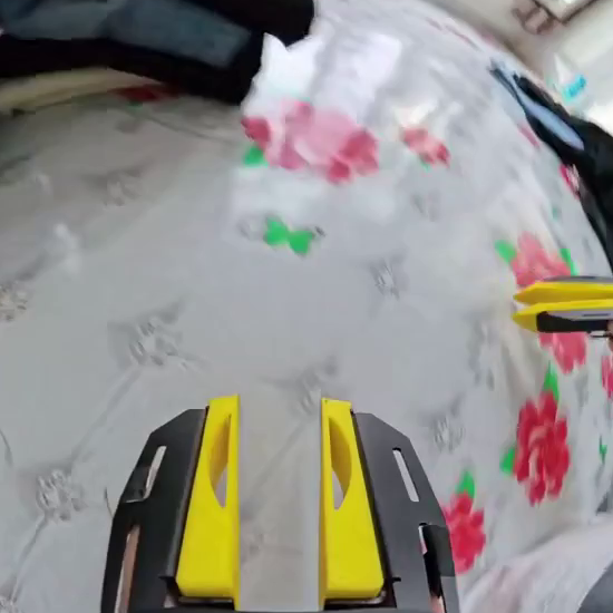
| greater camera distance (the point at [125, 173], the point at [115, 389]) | The point at [125, 173] |
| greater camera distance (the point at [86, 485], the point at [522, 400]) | The point at [522, 400] |
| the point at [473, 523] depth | 8 in |
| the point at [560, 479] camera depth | 10 in |
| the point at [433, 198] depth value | 13 in |
